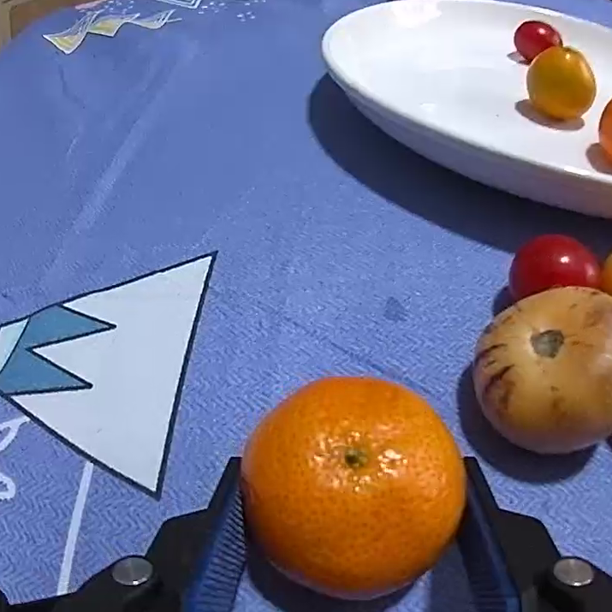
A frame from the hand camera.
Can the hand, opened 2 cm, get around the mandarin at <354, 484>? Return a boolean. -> False
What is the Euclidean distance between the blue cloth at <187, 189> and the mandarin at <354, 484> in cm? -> 16.9 cm
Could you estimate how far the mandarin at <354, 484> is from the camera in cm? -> 9.1 cm
